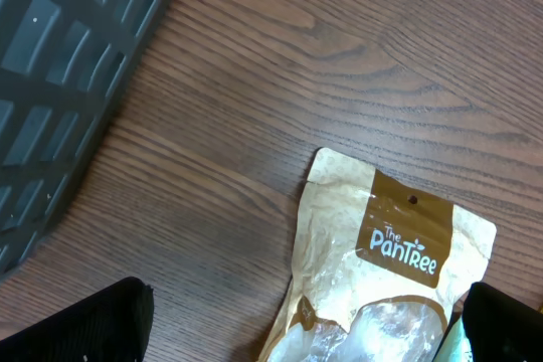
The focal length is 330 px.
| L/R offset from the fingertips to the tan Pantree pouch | right 0.060 meters |
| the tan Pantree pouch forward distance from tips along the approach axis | 0.103 meters |
